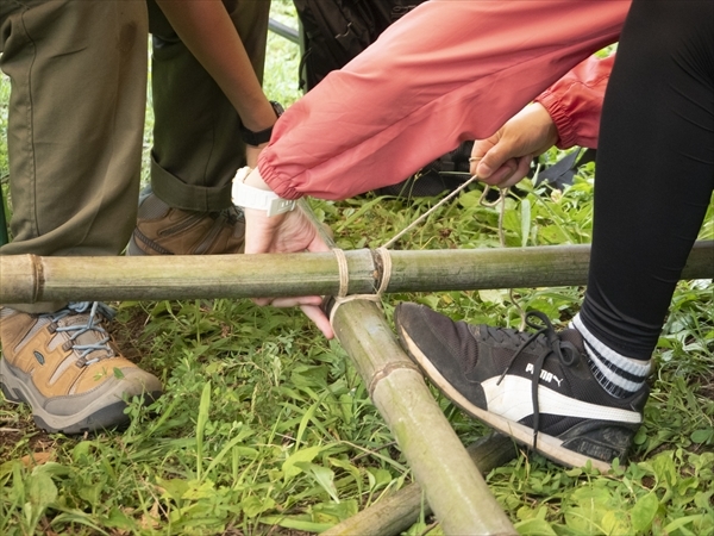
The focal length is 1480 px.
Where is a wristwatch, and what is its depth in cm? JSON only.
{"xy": [258, 197], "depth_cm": 148.9}
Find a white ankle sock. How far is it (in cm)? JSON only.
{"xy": [612, 365], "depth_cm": 146.4}
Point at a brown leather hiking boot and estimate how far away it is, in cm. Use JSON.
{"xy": [186, 231], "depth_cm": 195.5}
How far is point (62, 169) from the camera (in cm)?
158.1
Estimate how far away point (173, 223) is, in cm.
194.6
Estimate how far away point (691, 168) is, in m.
1.34
